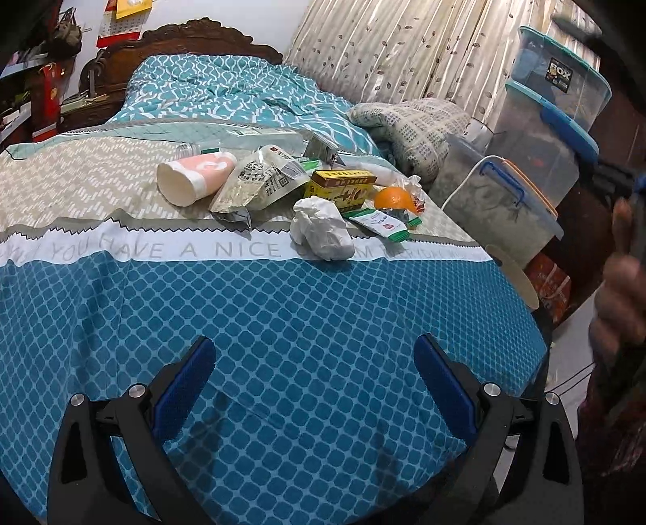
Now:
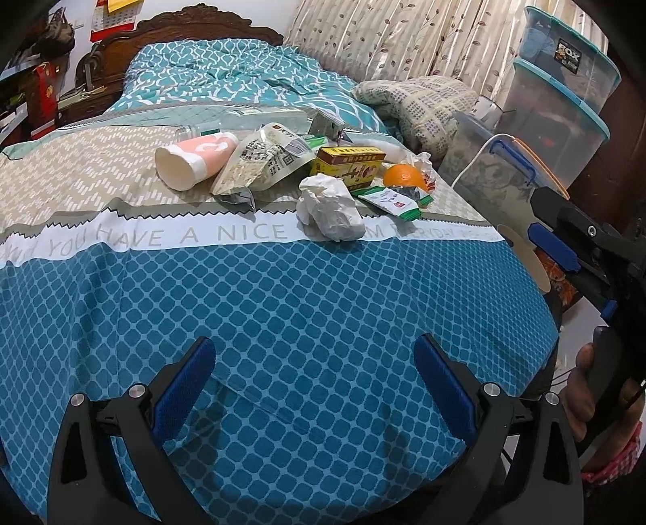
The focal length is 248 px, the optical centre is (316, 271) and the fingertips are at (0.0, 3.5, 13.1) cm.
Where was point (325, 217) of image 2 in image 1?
[317, 237]
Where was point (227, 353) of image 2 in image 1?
[222, 362]
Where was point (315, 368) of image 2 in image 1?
[305, 378]
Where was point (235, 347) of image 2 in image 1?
[230, 356]
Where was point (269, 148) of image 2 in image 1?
[266, 169]
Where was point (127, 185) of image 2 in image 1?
[129, 197]
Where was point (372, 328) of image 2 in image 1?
[359, 343]
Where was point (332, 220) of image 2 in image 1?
[324, 240]
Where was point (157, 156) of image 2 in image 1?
[159, 172]
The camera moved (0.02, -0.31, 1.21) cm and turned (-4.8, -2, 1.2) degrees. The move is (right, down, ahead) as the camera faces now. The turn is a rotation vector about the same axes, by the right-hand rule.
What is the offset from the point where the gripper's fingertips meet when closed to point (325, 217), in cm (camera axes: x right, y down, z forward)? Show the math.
In image 1: (317, 237)
Lens distortion: small
With the camera's turn undone = (317, 237) rotated by (4.8, 2, -1.2) degrees = (325, 215)
Parallax in y = 215 - 217 = -2 px, too small to triangulate
Estimated depth ≈ 20.7 cm
Right of the camera = (x - centre x) * depth / focal length = (325 - 316) * 20.7 / 248 = 0.8 cm
Down from the camera = (y - centre y) * depth / focal length = (217 - 271) * 20.7 / 248 = -4.5 cm
From the fingertips = (right, down, depth) - fingertips = (0.8, -4.5, 20.7) - (0.0, 3.5, 13.1) = (0.8, -8.0, 7.6) cm
Would the fingertips close on that exact spot? no
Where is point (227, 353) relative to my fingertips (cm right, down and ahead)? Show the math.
In image 1: (222, 362)
Lens distortion: too large to triangulate
Estimated depth ≈ 13.8 cm
Right of the camera ≈ -5.4 cm
Down from the camera ≈ 5.0 cm
From the fingertips = (right, down, depth) - fingertips = (-5.4, 5.0, 13.8) - (0.0, 3.5, 13.1) = (-5.4, 1.5, 0.7) cm
Would the fingertips close on that exact spot? no
